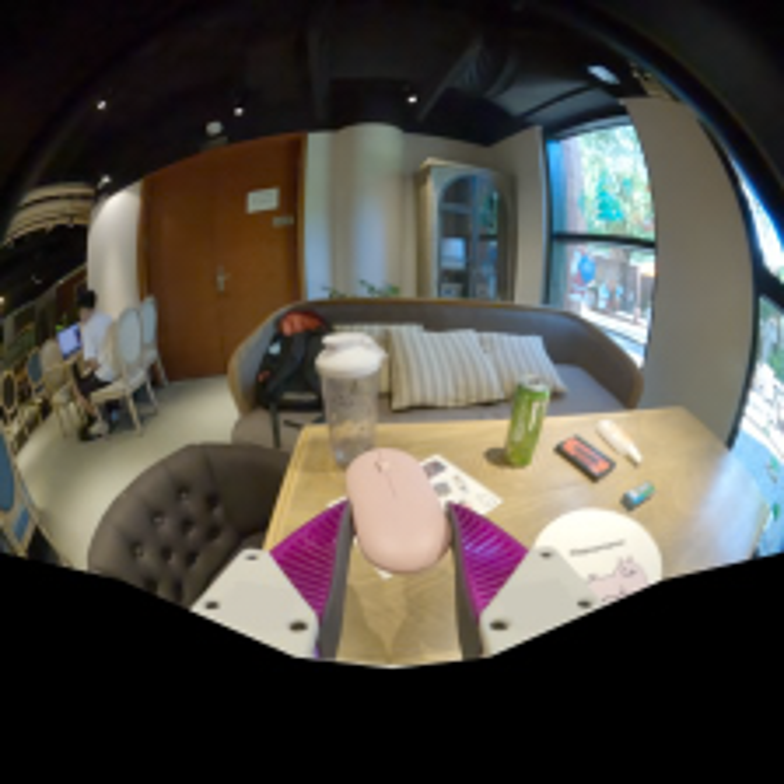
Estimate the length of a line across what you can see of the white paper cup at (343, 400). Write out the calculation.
Physical size ≈ 7.7 cm
Endpoints: (323, 400), (376, 400)
Size in the image = 376 - 323 = 53 px
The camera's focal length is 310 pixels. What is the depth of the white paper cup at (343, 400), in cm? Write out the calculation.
Distance = focal length · physical size / size in the image = 310 · 7.7 / 53 = 45.0 cm
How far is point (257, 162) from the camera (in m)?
2.169
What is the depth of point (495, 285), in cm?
270.7
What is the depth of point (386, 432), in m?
0.599
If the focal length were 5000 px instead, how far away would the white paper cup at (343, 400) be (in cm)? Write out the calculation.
Distance = focal length · physical size / size in the image = 5000 · 7.7 / 53 = 726.4 cm
